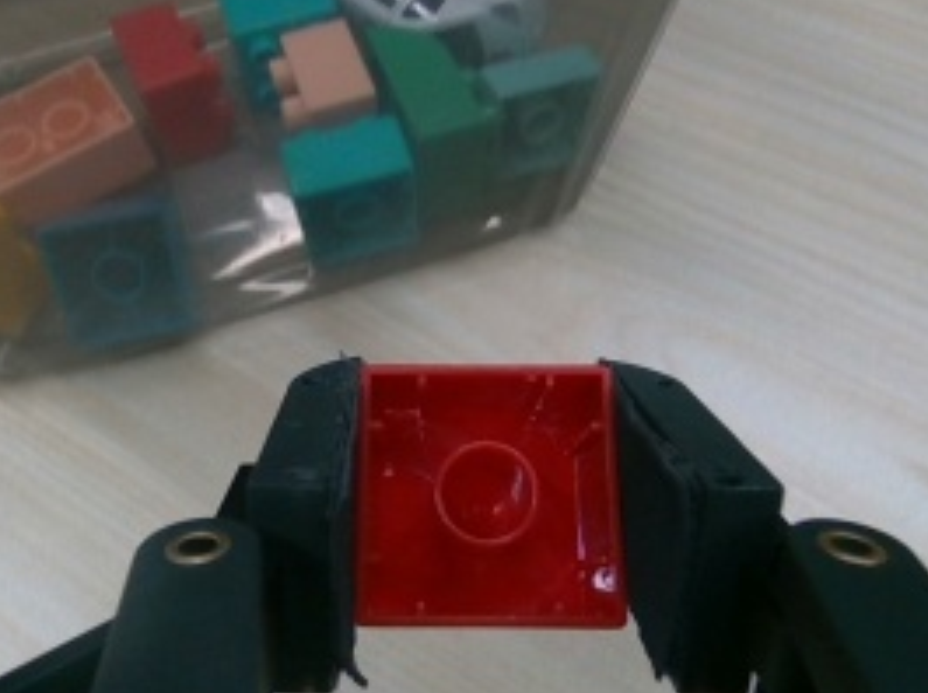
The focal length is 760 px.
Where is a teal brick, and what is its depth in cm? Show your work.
Position in the image: (348, 166)
Opposite edges: (294, 205), (409, 177)
Span in pixels = √((409 − 294)² + (205 − 177)²) = 118 px
Actual span ≈ 2.8 cm
Distance from the camera = focal length × actual span / span in pixels = 760 × 2.8 / 118 = 18.0 cm
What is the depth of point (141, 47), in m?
0.117
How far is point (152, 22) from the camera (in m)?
0.113
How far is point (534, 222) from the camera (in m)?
0.223
